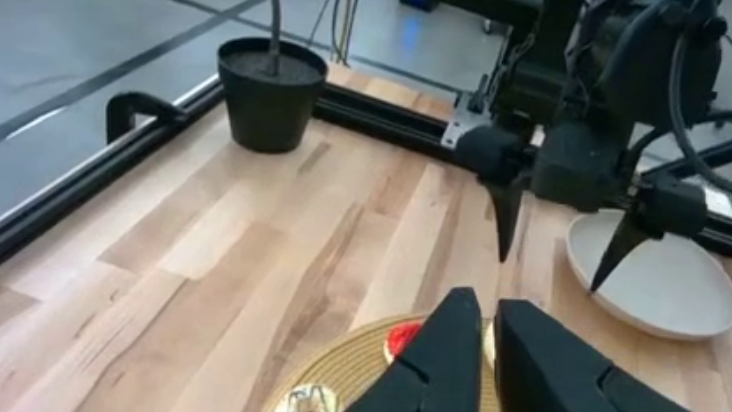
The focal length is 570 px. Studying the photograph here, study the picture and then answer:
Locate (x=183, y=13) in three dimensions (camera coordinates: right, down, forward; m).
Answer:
(-0.945, -1.015, 3.166)

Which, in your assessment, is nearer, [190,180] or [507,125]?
[190,180]

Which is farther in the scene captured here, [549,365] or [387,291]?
[387,291]

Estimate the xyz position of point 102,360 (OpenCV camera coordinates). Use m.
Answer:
(-0.186, 0.110, 0.431)

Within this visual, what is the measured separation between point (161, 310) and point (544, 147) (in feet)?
1.06

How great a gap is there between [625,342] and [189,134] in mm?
525

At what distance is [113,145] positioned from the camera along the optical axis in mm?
624

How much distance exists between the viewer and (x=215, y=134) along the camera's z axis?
2.274 ft

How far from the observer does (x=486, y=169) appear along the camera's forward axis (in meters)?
0.42

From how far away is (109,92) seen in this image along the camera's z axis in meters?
2.40

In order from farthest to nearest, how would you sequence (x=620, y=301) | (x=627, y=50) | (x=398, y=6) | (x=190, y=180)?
(x=398, y=6) → (x=190, y=180) → (x=620, y=301) → (x=627, y=50)

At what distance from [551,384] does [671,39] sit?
28.7 centimetres

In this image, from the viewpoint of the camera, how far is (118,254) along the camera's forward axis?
516mm

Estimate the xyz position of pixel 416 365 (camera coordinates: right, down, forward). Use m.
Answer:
(0.007, 0.021, 0.073)

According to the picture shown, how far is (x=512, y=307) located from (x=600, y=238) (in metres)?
0.58

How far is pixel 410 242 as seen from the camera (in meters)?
0.60

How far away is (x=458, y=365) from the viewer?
0.07m

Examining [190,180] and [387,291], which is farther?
[190,180]

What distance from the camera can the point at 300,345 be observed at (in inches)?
18.41

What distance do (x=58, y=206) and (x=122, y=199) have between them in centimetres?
5.4

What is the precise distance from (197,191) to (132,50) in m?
2.38

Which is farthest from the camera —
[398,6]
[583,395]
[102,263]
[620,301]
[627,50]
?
[398,6]

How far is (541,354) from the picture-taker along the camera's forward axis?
75 mm
